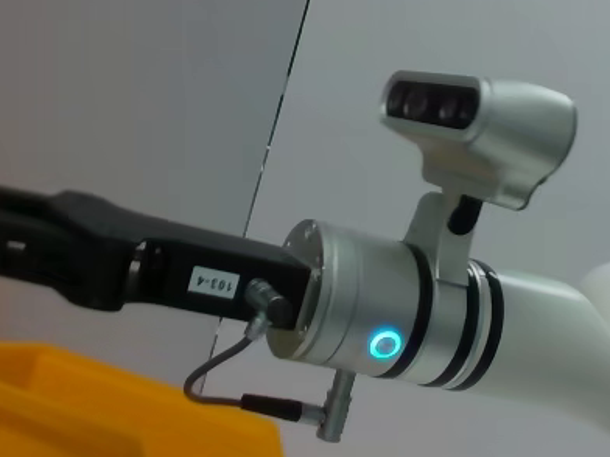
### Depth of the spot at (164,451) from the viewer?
Approx. 23.3 in

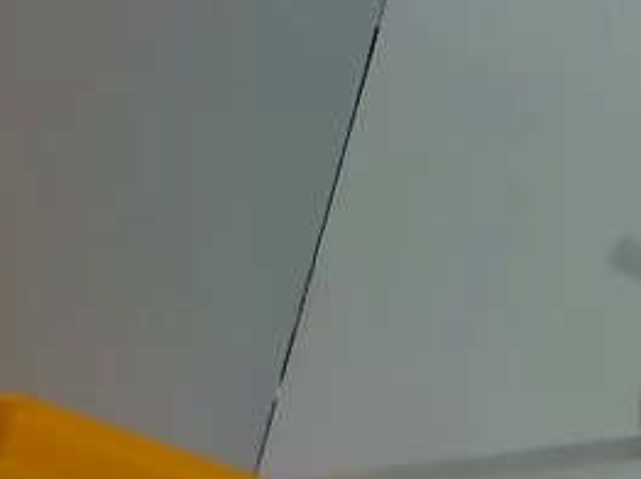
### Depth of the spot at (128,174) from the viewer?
Approx. 29.3 in

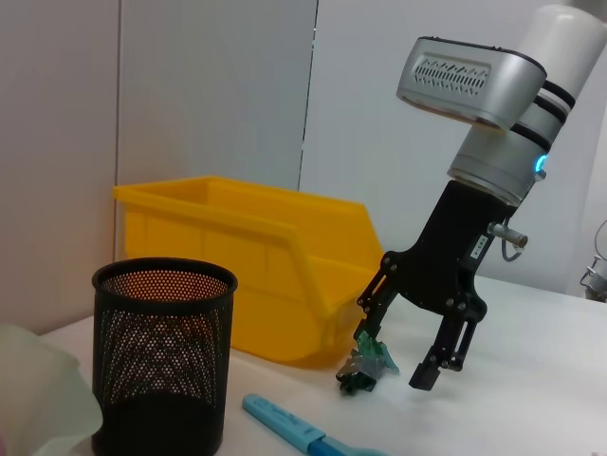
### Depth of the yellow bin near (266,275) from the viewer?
Approx. 17.9 in

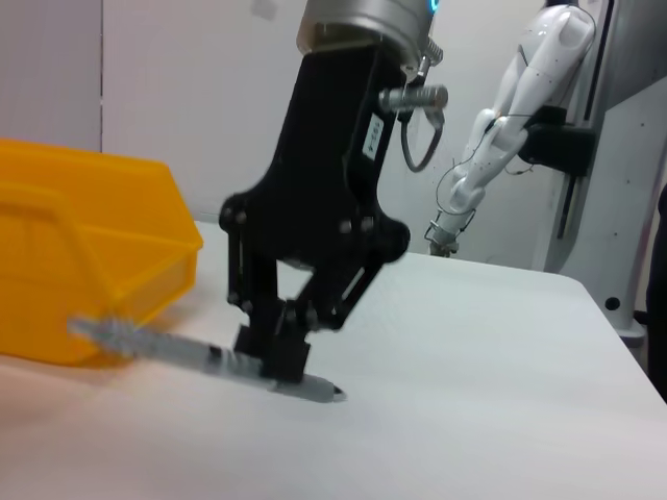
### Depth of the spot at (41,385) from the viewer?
Approx. 15.7 in

